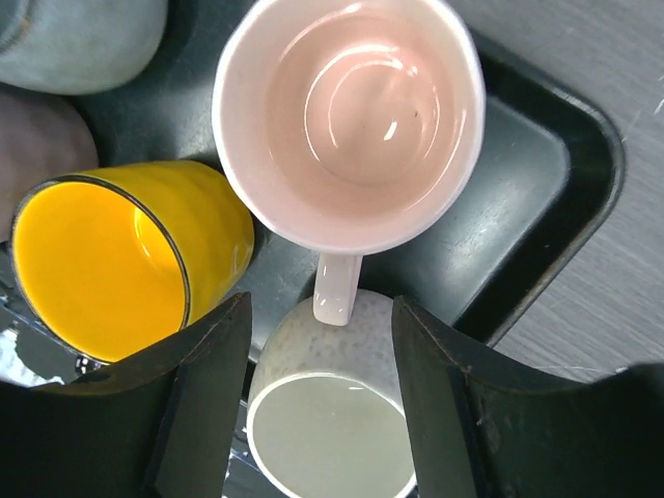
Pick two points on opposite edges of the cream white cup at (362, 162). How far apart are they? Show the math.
True size ≈ 8.3 cm
Endpoints: (222, 162), (475, 162)
Size in pixels = 475 - 222 = 253 px
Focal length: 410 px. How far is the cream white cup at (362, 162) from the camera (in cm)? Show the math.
Depth = focal length * true size / size in pixels = 410 * 8.3 / 253 = 13.5 cm
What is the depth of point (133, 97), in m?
0.232
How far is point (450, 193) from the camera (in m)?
0.127
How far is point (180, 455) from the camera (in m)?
0.078
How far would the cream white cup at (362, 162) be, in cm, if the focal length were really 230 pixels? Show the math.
Depth = focal length * true size / size in pixels = 230 * 8.3 / 253 = 7.5 cm
